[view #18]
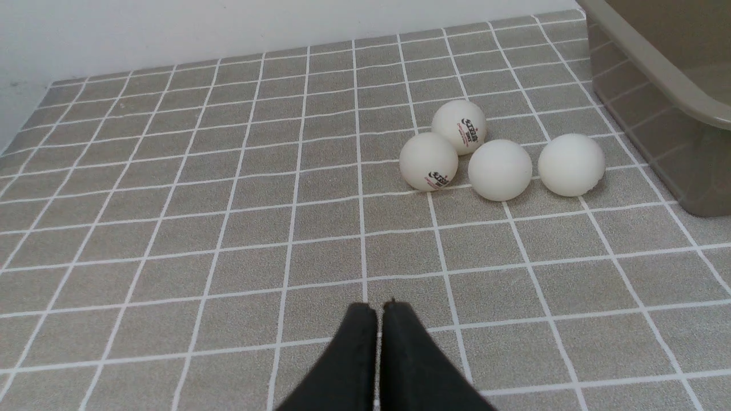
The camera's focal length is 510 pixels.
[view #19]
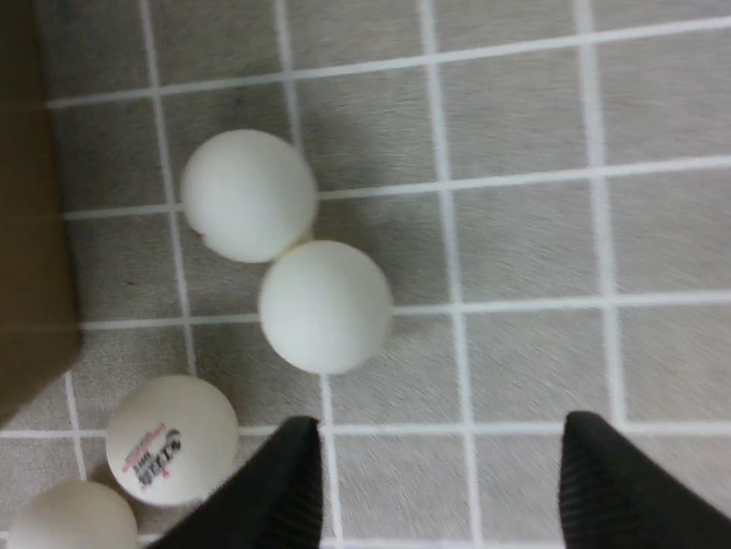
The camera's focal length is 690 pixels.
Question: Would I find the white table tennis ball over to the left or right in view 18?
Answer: right

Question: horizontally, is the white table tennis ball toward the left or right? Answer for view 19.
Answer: left

